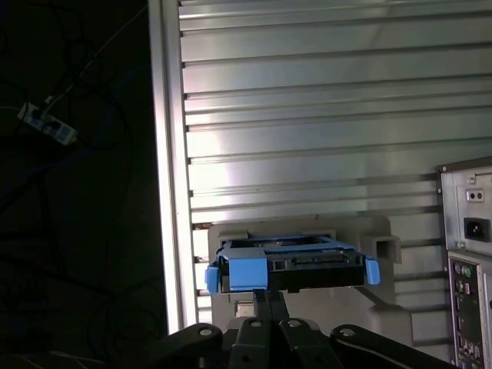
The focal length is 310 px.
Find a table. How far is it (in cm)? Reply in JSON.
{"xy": [307, 115], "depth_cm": 37.0}
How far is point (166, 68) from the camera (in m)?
0.372
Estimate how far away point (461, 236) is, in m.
0.345
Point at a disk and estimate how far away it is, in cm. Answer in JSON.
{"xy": [296, 265], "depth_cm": 21.1}
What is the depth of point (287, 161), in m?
0.368
